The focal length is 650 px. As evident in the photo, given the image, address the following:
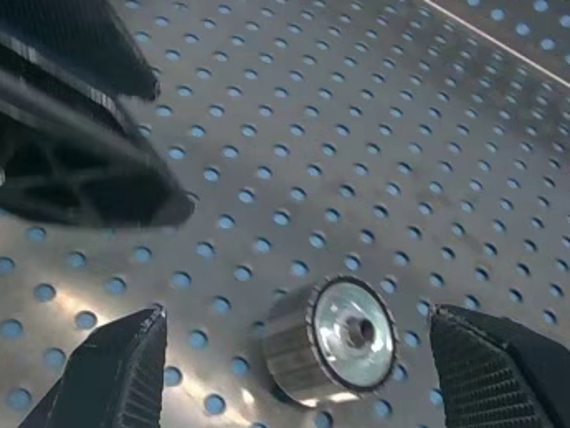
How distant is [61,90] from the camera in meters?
0.11

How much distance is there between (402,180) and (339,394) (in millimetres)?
136

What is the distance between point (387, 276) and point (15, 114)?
18.8 cm

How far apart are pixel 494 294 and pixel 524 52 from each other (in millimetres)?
192

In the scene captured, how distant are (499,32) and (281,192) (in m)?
0.21

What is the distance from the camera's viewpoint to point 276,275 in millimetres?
242

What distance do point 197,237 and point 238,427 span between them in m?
0.07

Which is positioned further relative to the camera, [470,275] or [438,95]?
[438,95]

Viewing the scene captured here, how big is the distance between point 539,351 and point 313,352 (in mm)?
111

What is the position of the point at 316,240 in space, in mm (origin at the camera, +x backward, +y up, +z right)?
(-265, -11, 12)

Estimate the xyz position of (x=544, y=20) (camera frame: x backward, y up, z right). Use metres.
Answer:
(-0.398, 0.111, 0.149)

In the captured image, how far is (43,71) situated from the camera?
10.4cm

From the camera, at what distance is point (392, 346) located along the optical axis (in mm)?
211

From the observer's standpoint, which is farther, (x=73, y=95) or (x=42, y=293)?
(x=42, y=293)

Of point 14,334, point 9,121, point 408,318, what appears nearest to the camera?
point 9,121

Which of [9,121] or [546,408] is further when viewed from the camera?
[9,121]

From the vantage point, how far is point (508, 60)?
1.338 ft

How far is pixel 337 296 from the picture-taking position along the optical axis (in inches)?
8.04

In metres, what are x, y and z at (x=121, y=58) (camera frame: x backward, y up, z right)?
(-0.185, 0.044, -0.046)

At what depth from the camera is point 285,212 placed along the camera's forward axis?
26.5cm

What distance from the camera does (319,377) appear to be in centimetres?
19.0

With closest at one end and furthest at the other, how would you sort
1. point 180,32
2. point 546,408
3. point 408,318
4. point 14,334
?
point 546,408 < point 14,334 < point 408,318 < point 180,32

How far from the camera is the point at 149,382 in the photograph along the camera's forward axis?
8.6 cm
